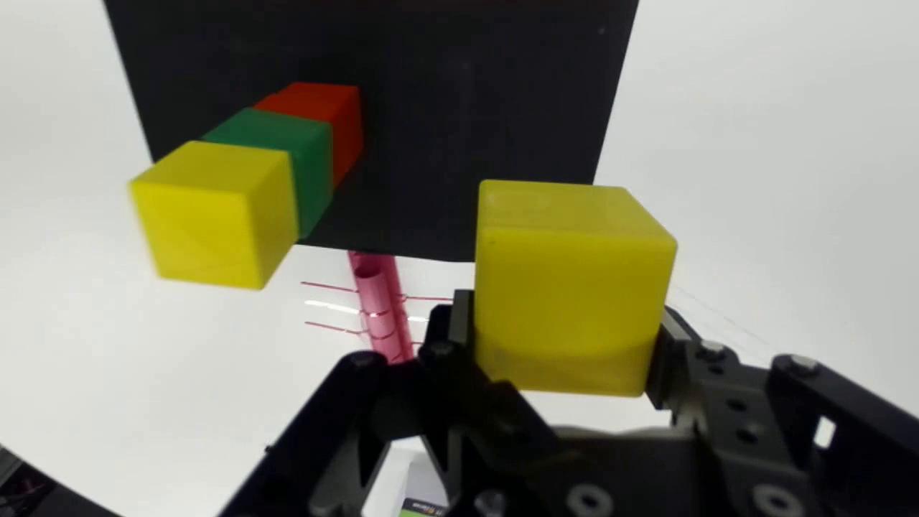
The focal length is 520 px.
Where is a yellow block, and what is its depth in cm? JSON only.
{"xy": [576, 250], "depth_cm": 13.6}
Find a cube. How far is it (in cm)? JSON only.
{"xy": [256, 128], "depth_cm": 26.9}
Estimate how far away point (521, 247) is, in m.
0.14
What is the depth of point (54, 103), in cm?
42.8
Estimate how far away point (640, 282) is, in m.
0.14
